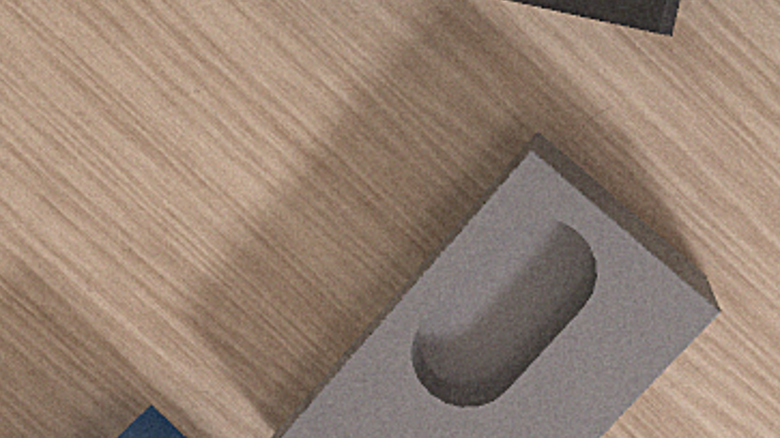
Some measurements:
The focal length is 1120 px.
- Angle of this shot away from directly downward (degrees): 15
